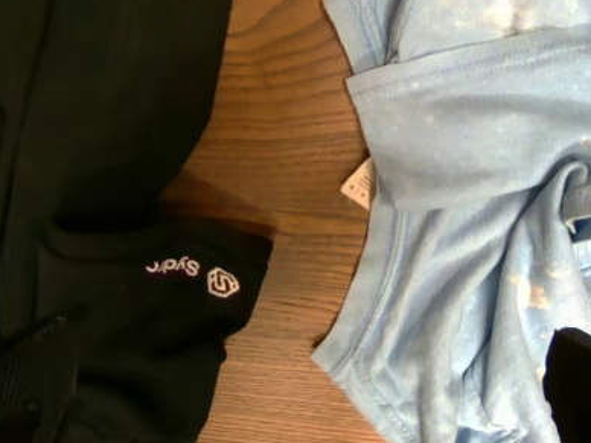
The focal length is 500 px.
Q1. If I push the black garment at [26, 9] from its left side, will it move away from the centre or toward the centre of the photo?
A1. toward the centre

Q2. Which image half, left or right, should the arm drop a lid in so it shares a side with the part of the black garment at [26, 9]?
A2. left

